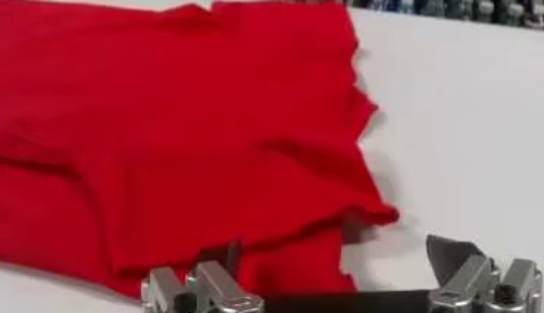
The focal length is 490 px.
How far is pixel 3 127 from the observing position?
357 millimetres

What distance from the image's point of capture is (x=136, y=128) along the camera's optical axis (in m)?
0.360

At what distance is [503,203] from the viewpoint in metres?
0.296

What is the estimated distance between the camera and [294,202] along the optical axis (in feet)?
0.941

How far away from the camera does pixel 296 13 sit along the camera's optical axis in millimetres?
523

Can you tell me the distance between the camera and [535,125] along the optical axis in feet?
1.204

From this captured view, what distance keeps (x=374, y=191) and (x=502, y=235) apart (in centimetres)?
8.1

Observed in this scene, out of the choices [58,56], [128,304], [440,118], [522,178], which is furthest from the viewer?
[58,56]

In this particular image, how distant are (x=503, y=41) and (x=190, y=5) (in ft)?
1.081

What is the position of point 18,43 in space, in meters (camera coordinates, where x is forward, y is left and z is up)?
(0.476, 0.223, 0.100)

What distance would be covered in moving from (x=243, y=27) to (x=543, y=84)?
0.968ft

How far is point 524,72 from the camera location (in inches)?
17.28

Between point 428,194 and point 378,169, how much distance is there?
39mm

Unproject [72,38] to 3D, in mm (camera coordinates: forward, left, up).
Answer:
(480, 179, 107)

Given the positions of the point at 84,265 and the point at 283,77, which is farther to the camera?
the point at 283,77

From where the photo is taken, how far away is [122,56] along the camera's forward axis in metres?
0.455

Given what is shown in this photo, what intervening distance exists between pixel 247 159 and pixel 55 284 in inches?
4.99

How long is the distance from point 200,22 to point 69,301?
32.2 cm

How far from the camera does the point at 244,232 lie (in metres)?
0.272

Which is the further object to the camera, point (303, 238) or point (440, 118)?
point (440, 118)

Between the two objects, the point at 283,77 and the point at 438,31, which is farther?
the point at 438,31

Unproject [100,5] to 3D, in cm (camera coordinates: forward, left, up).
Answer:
(54.1, 17.4, 15.6)

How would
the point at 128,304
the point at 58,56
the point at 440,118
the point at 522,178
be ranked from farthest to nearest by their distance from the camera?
the point at 58,56 > the point at 440,118 > the point at 522,178 > the point at 128,304
